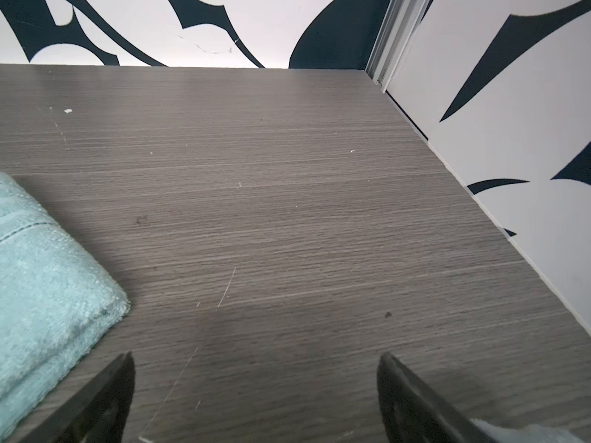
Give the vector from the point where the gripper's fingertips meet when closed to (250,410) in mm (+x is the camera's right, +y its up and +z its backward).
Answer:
(-15, -39, -31)

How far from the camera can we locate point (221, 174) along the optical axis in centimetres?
22.0

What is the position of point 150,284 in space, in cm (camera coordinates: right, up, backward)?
(-9.5, -3.8, -14.9)

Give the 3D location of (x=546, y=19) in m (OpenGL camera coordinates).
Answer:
(0.231, 0.176, -0.272)

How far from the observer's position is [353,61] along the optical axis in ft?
1.443

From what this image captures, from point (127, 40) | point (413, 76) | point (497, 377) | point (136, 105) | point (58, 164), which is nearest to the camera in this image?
point (497, 377)

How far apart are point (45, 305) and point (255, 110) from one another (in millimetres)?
266

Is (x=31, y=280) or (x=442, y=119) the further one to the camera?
(x=442, y=119)

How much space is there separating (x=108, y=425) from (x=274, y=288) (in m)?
0.109

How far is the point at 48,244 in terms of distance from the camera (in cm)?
12.6

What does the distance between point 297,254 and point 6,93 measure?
369 millimetres

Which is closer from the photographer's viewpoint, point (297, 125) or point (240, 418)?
point (240, 418)

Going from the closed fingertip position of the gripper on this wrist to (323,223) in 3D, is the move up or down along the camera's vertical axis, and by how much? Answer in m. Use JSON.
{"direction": "up", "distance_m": 0.050}

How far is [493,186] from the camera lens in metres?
0.316

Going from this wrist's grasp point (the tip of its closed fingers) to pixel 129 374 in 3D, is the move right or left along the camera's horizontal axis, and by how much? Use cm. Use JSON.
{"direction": "left", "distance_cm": 4.9}

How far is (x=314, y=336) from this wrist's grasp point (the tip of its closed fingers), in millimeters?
64

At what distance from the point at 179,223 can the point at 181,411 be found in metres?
0.114

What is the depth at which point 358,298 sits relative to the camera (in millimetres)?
176

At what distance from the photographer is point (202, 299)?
151 millimetres

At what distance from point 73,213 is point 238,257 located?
0.428 ft

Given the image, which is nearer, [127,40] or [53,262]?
[53,262]

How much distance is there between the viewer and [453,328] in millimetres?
178

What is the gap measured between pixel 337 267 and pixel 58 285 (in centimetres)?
17.1

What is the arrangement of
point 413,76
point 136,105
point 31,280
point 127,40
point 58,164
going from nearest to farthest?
point 31,280 → point 58,164 → point 136,105 → point 127,40 → point 413,76

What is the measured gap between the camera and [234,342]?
0.464 feet

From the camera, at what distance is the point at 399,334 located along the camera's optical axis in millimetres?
167

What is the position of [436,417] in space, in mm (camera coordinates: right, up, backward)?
(34, -46, -67)
